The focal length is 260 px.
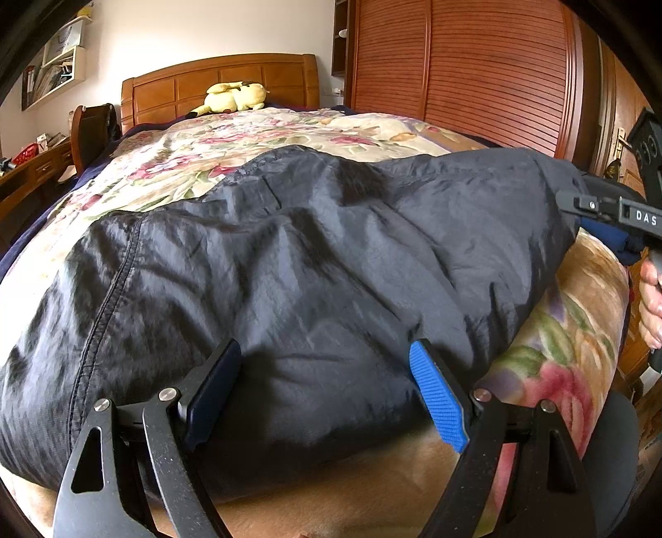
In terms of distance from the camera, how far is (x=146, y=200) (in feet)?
1.131

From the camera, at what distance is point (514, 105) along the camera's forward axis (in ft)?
1.886

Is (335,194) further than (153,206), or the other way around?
(153,206)

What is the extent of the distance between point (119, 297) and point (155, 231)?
0.235 ft

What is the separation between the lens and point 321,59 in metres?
1.498

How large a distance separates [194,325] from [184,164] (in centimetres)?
54.2

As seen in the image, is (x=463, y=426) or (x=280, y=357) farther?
(x=280, y=357)

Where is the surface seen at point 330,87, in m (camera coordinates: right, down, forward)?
(0.039, -1.565, 1.669)

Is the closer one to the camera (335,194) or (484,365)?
(484,365)

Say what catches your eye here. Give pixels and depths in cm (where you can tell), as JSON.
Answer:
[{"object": "dark jacket", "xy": [314, 265], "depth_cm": 15.8}, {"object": "slatted wardrobe", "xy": [475, 70]}, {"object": "wooden headboard", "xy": [224, 71], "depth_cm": 123.2}]

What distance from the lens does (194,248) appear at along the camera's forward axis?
0.167 metres

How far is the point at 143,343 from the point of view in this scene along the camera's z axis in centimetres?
11.3

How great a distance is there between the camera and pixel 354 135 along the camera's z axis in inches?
30.54

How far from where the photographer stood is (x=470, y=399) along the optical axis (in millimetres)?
70

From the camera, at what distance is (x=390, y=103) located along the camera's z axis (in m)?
1.168

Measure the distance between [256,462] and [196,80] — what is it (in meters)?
1.975

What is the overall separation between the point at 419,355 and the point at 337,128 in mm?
1021

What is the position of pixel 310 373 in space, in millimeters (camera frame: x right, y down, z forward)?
(-7, 44, 115)
